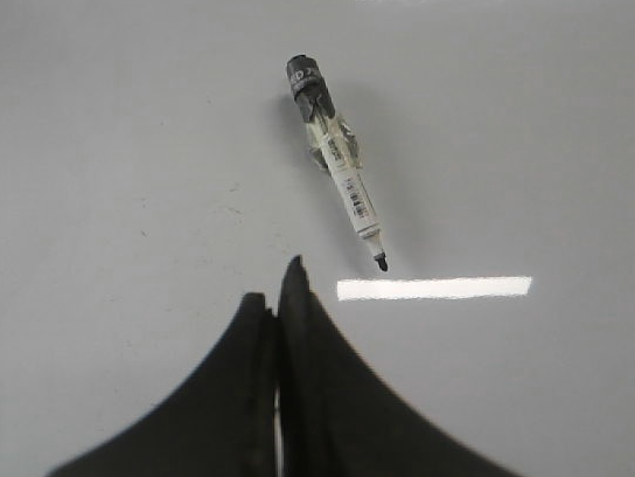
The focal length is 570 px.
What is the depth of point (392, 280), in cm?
34.1
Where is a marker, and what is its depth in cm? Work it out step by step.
Position in the image: (334, 149)
Opposite edges: (289, 60), (380, 237)
Size in the image = √((380 - 289)² + (237 - 60)²) = 199 px
Actual size ≈ 11.8 cm
Distance from the camera = focal length × actual size / size in the image = 570 × 11.8 / 199 = 33.8 cm
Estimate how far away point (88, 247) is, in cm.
34.9
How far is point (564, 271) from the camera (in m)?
0.339
